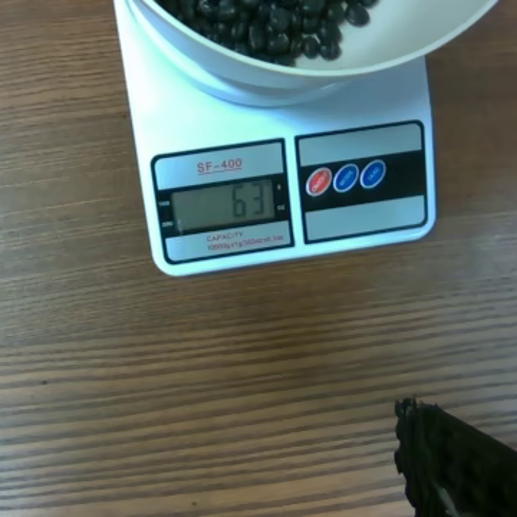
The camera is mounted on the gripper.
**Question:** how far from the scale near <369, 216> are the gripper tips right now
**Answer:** 18.5 cm

